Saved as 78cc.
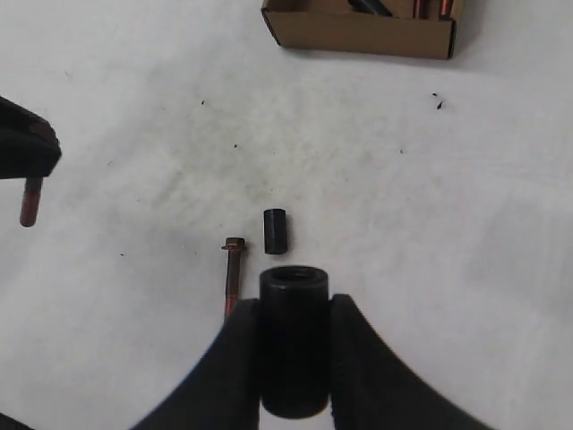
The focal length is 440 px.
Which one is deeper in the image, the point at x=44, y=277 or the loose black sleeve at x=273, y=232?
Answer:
point at x=44, y=277
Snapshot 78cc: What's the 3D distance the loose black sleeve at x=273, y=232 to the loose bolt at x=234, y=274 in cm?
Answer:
4.9
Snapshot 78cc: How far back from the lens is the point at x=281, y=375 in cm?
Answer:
10.7
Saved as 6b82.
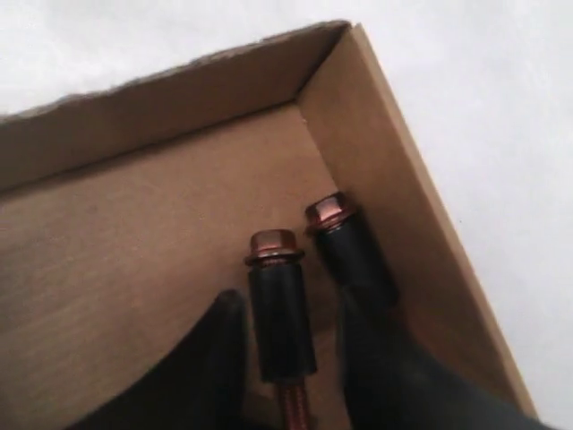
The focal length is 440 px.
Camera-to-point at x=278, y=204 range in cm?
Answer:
17.0
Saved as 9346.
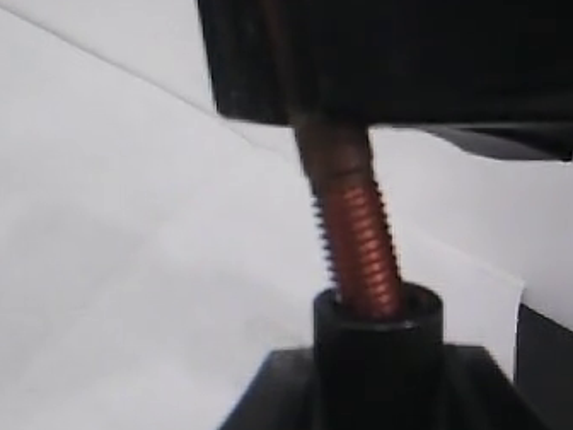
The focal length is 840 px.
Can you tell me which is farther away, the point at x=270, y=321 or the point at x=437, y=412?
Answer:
point at x=270, y=321
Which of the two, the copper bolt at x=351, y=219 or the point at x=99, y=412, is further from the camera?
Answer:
point at x=99, y=412
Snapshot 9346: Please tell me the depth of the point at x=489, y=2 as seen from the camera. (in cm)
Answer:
9.8
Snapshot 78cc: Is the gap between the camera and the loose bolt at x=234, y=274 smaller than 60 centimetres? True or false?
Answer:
true
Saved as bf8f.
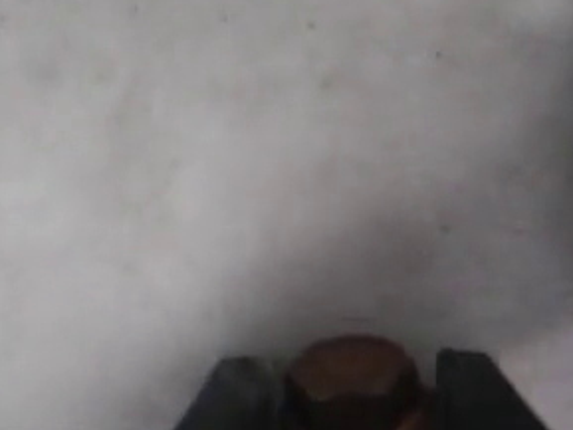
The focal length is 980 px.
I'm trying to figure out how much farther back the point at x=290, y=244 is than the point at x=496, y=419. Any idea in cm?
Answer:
4.3
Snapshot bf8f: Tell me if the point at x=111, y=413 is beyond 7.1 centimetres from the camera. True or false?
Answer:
true
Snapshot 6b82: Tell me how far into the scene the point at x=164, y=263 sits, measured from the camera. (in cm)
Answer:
15.5
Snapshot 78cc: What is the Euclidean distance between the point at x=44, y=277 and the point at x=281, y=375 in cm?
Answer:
38.2
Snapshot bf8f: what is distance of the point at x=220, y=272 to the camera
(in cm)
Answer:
13.9
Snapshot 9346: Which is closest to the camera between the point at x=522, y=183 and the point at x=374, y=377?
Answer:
point at x=374, y=377
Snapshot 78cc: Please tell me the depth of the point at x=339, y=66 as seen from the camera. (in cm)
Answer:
38.6
